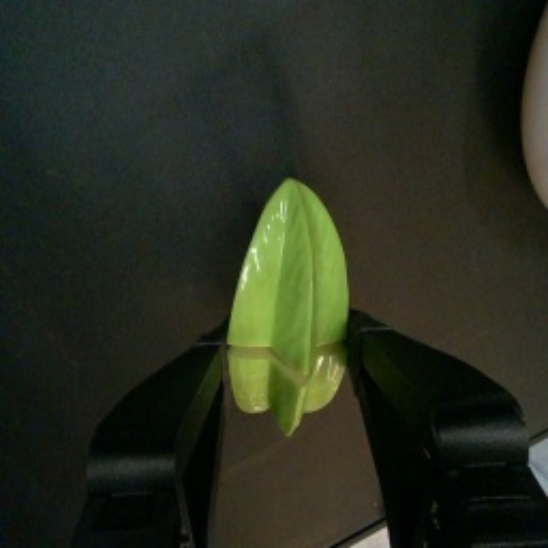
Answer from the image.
1. How far back from the lens is the surface at (78, 388), in cm? Leave out the unit.
18.2
2. So how far away from us is the surface at (390, 153) in this picture, in cm? Leave out the unit.
15.7
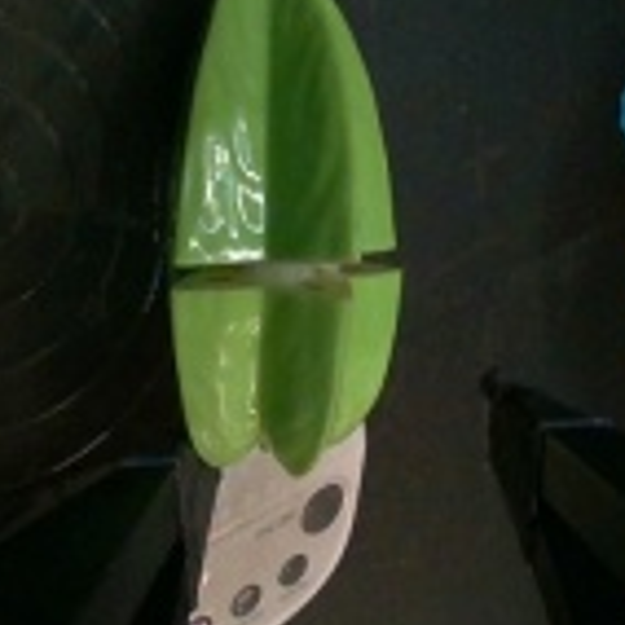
3. How far back from the lens is the surface at (446, 411), in cm? Leave out the unit.
24.7
4. So how far away from us is the surface at (94, 103) in this picture, in cm? Leave out the unit.
14.6
